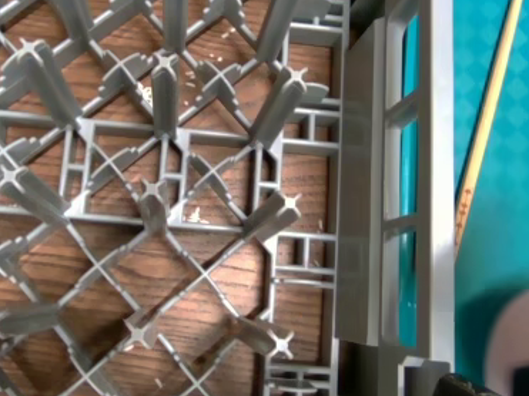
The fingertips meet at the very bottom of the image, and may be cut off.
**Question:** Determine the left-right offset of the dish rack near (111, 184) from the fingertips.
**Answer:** left: 2 in

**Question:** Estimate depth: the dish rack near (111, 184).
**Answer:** 10 in

